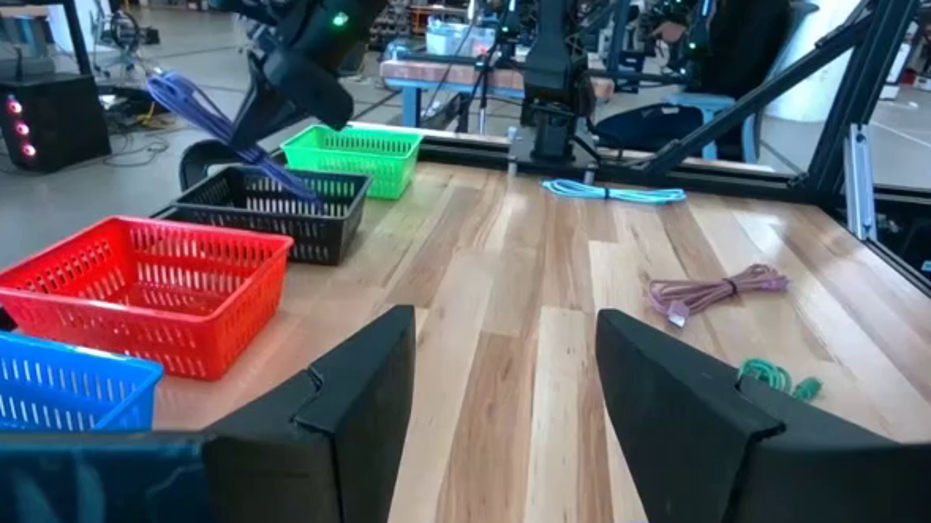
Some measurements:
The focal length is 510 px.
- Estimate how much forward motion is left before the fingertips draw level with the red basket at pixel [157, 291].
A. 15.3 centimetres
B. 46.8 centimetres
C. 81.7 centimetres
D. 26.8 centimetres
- D
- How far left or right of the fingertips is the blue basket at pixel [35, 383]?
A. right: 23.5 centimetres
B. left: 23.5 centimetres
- B
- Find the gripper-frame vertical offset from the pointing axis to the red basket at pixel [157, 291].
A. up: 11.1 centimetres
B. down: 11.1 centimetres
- B
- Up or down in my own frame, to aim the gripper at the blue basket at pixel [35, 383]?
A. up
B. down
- B
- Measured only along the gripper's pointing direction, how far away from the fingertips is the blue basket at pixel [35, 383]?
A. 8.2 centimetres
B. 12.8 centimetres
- B
